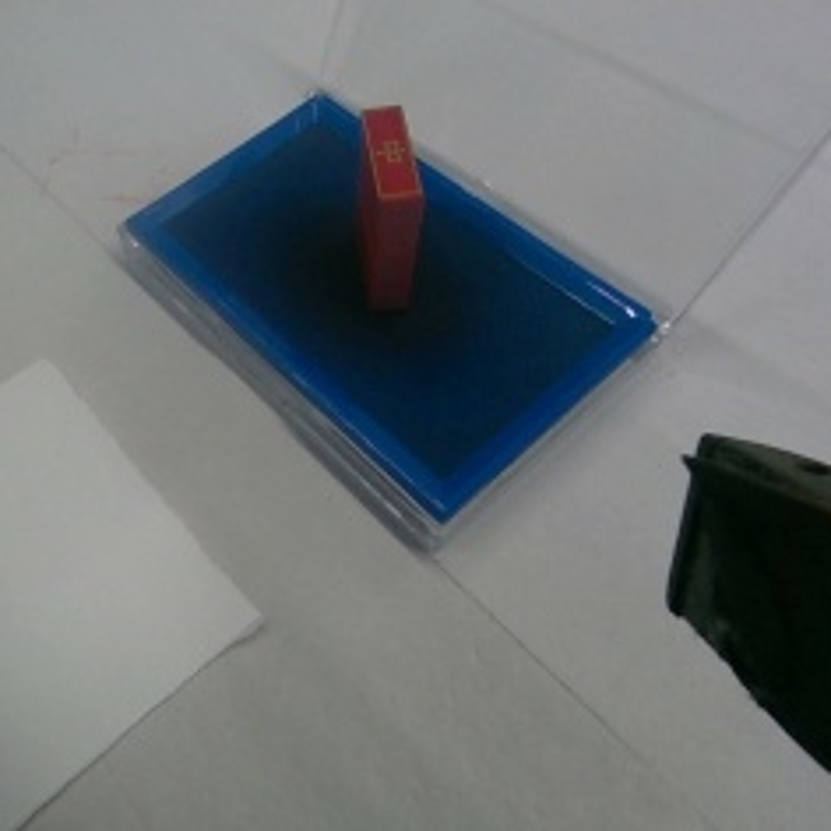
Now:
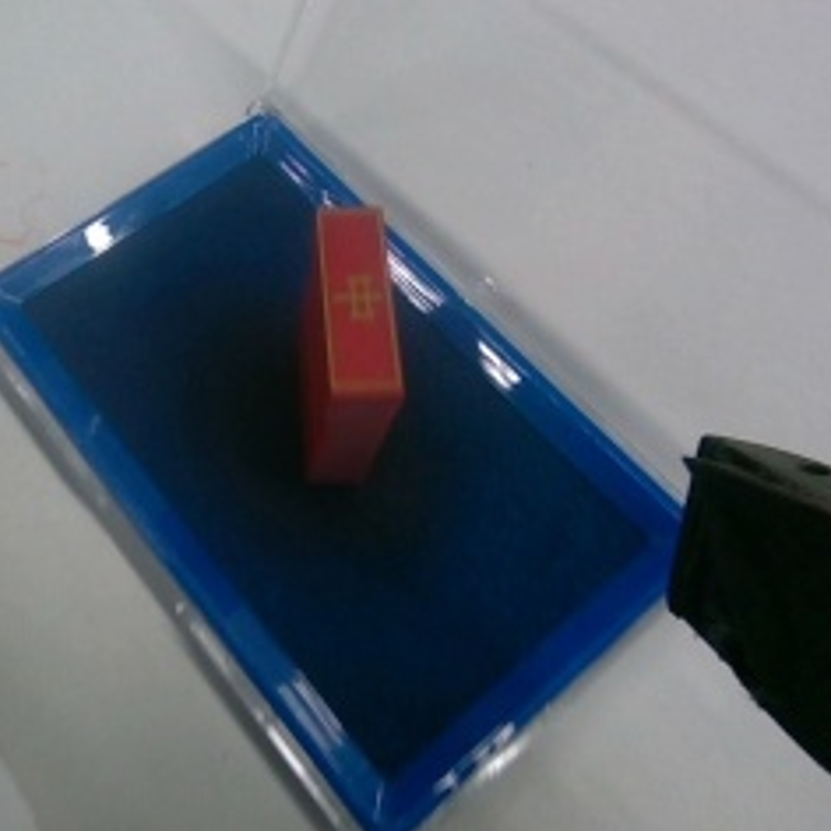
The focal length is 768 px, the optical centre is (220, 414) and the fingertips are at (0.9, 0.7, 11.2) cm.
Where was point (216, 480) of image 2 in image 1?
[307, 315]
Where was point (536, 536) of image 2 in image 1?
[533, 332]
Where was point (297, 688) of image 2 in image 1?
[374, 431]
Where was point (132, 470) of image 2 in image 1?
[248, 314]
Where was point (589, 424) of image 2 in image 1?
[563, 257]
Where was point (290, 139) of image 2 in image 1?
[339, 110]
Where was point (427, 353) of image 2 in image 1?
[447, 228]
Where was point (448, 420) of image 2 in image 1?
[465, 266]
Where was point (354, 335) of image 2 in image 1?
[390, 170]
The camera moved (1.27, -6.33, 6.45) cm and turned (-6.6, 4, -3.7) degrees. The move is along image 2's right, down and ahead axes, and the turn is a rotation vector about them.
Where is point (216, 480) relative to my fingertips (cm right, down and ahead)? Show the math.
Match in image 1: (307, 315)
Lens distortion: small
Corrected for the turn = (307, 315) rotated by (6.6, -4, 3.7) degrees = (263, 228)
Disparity in y = 228 - 480 = -252 px
Pixels from centre = 228 - 414 = -186 px
Depth = (focal length × move down - pixels from centre × move ahead) / disparity = (768 × (-6.33) - (-186) × 6.45) / (-252) = (-4861.44 - (-1199.7)) / (-252) = -3661.74 / (-252) = 14.5 cm
Right of the camera = (x - centre x) × depth / focal length = (216 - 220) × 14.5 / 768 = -0.1 cm
Down from the camera = (y - centre y) × depth / focal length = (480 - 414) × 14.5 / 768 = 1.2 cm
Offset = (right, down, depth) - fingertips = (-0.1, 1.2, 14.5) - (0.9, 0.7, 11.2) = (-1.0, 0.5, 3.3) cm
Between the fingers? no
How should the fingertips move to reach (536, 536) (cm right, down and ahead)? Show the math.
Match in image 1: (533, 332)
Lens distortion: small
Corrected for the turn = (533, 332) rotated by (6.6, -4, 3.7) degrees = (484, 263)
Disparity in y = 263 - 536 = -273 px
Pixels from centre = 263 - 414 = -151 px
Depth = (focal length × move down - pixels from centre × move ahead) / disparity = (768 × (-6.33) - (-151) × 6.45) / (-273) = (-4861.44 - (-973.95)) / (-273) = -3887.49 / (-273) = 14.2 cm
Right of the camera = (x - centre x) × depth / focal length = (536 - 220) × 14.2 / 768 = 5.8 cm
Down from the camera = (y - centre y) × depth / focal length = (536 - 414) × 14.2 / 768 = 2.3 cm
Offset = (right, down, depth) - fingertips = (5.8, 2.3, 14.2) - (0.9, 0.7, 11.2) = (4.9, 1.6, 3.0) cm
Between the fingers? no
